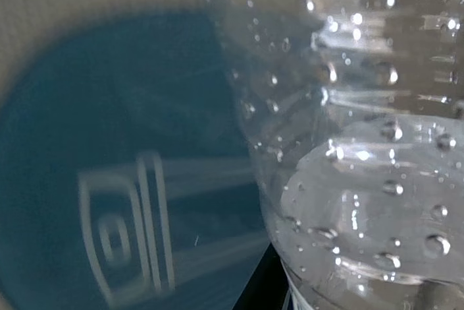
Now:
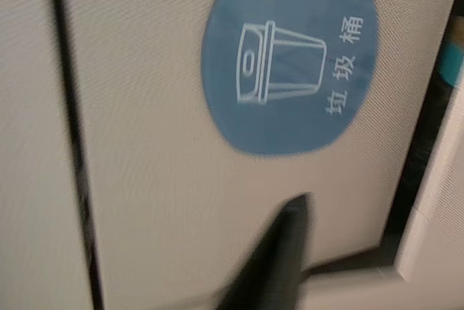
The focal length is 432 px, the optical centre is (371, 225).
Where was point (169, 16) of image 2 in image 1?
out of view
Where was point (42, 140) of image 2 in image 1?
out of view
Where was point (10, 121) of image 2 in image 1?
out of view
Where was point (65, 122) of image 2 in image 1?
out of view
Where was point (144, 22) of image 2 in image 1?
out of view
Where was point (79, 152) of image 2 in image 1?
out of view
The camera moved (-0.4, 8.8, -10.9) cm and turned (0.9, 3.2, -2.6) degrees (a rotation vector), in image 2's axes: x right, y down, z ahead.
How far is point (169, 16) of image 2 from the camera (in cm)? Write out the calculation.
Same point in image 1: out of view, so can't triangulate
Depth by eye ≈ 17.2 cm
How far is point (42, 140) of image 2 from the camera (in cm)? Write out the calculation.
Same point in image 1: out of view, so can't triangulate
Depth by eye ≈ 16.9 cm
